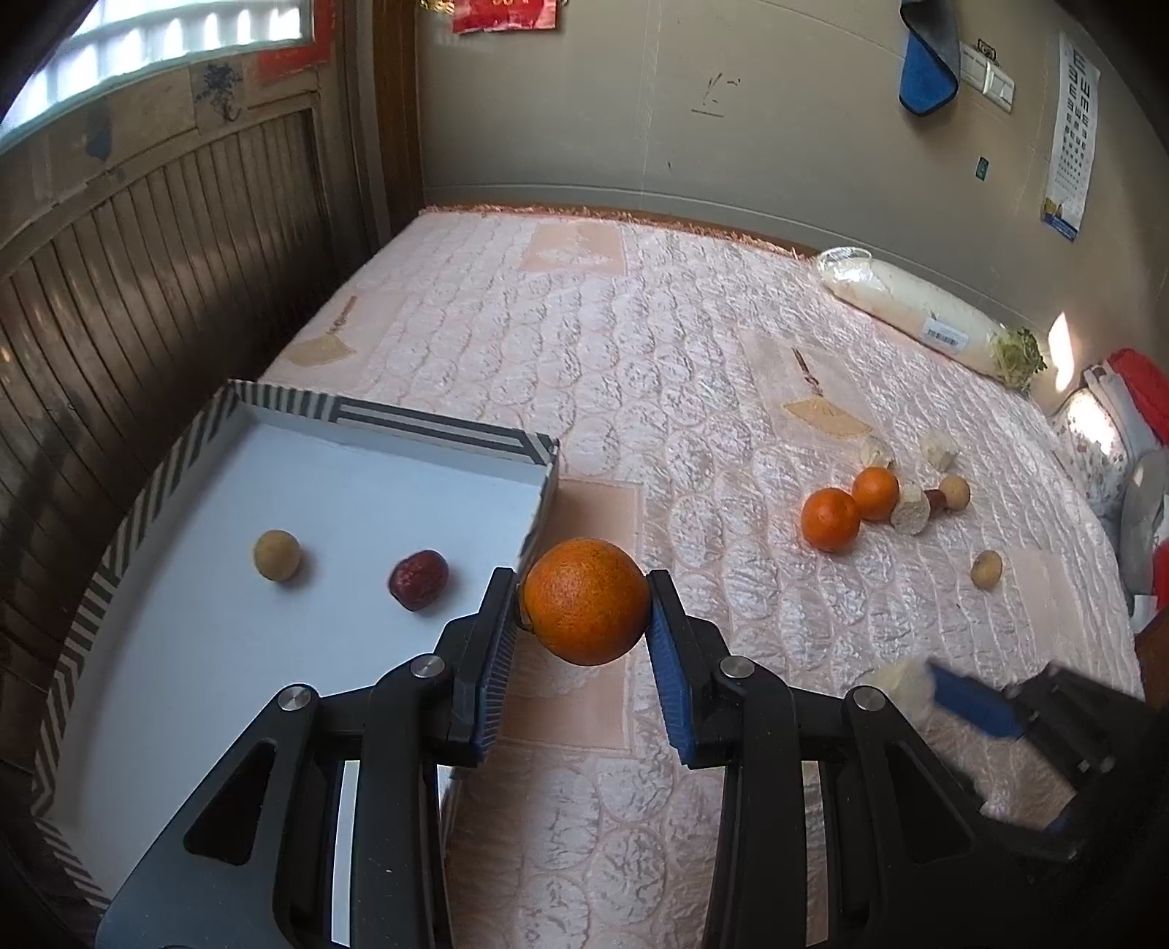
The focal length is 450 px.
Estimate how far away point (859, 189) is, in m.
0.559
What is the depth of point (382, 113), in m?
0.455
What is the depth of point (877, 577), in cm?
21.0
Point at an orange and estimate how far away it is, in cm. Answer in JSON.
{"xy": [586, 594], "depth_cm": 9.9}
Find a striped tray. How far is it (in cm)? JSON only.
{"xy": [265, 459], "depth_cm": 23.0}
